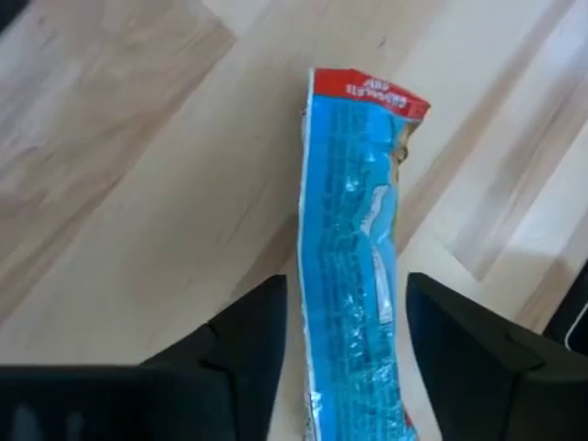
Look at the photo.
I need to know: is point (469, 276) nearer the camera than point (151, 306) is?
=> No.
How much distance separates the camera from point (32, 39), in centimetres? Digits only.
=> 9.7
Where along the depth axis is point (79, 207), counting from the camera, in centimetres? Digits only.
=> 10.7
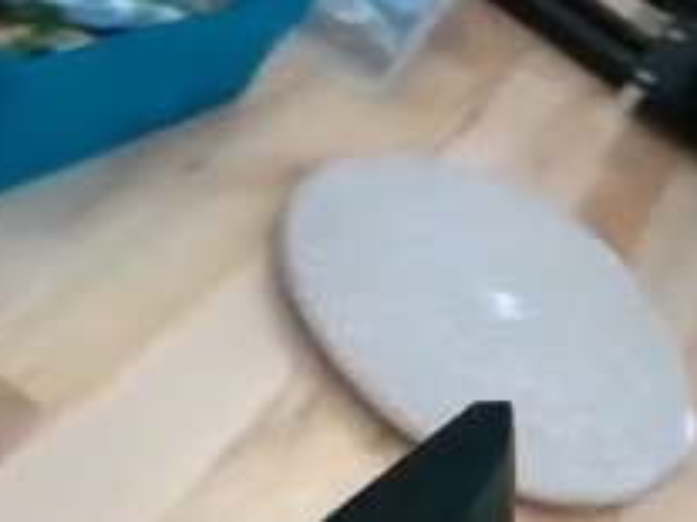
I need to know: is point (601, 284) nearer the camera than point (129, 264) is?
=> No.
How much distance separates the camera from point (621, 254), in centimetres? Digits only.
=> 55.7
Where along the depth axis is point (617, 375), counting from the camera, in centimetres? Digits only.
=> 46.7
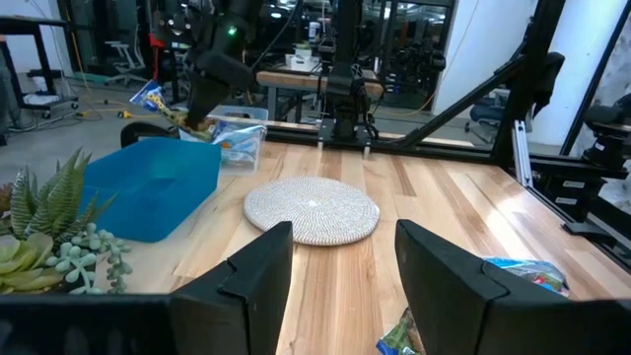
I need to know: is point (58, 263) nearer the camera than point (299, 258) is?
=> Yes.
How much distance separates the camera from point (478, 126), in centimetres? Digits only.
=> 364.5
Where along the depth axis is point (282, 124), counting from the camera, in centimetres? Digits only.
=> 84.4
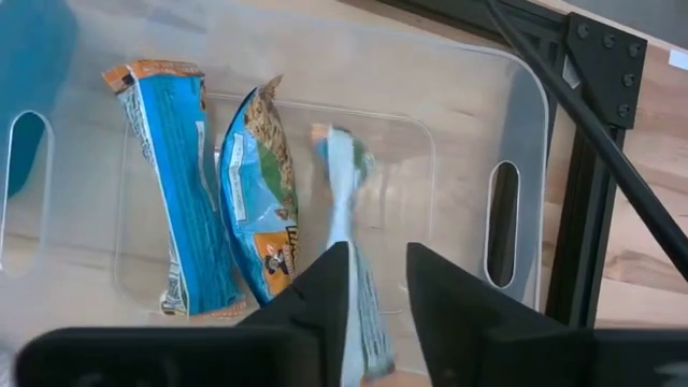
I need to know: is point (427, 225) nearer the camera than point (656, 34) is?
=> Yes.
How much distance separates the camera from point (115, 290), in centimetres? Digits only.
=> 17.9
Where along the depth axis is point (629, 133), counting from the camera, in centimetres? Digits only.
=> 24.5
